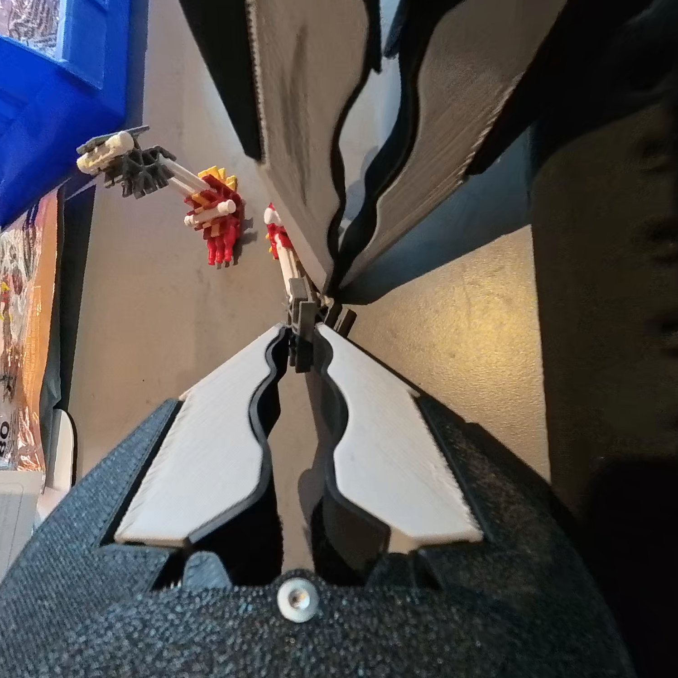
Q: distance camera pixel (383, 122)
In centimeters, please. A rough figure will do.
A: It's 16 centimeters away.
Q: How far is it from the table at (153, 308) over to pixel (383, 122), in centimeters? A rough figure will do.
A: ~17 centimeters
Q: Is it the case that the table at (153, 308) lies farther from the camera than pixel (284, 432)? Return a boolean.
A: true
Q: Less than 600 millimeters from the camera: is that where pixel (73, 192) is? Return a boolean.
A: true
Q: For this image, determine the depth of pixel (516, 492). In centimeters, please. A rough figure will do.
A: The camera is 7 centimeters from pixel (516, 492).
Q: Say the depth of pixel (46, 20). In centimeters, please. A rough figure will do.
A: Close to 28 centimeters.
